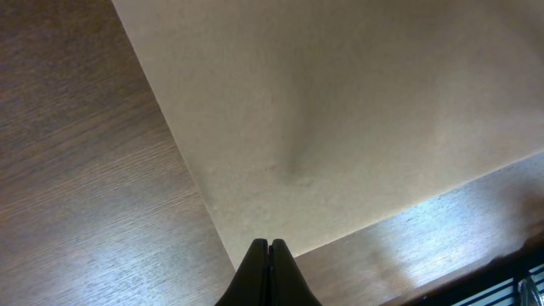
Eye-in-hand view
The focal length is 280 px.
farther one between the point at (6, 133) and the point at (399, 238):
the point at (399, 238)
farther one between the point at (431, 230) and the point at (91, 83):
the point at (431, 230)
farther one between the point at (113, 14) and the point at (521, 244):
the point at (521, 244)
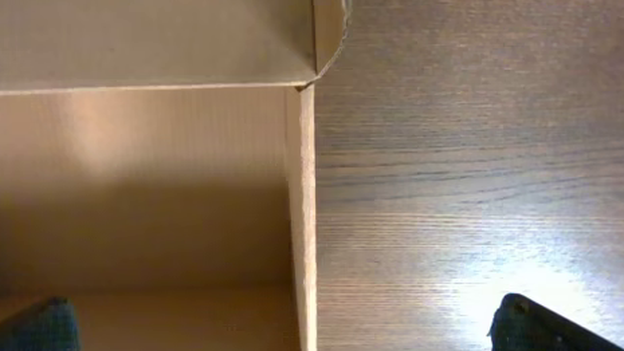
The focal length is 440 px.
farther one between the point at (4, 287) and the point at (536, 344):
the point at (4, 287)
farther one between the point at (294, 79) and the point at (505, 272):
the point at (505, 272)
